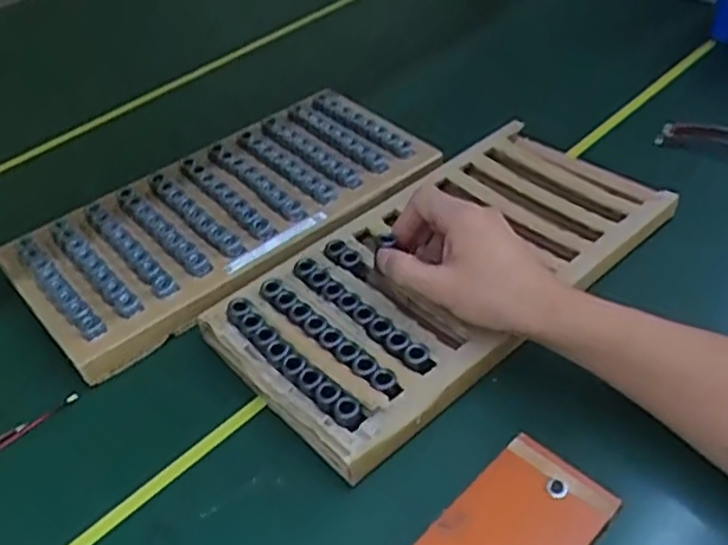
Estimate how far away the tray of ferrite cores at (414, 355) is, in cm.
56.6
